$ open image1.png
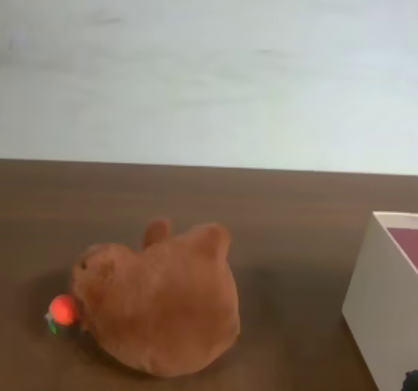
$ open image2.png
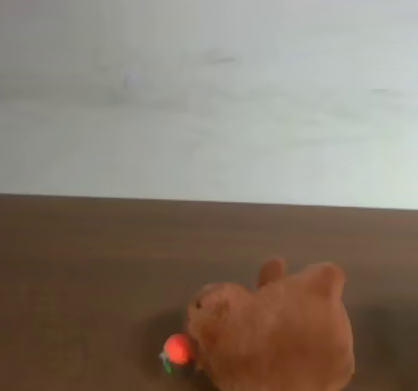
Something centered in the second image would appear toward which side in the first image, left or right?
left
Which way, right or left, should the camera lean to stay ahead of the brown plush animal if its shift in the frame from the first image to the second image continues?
right
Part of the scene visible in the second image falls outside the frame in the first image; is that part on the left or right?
left
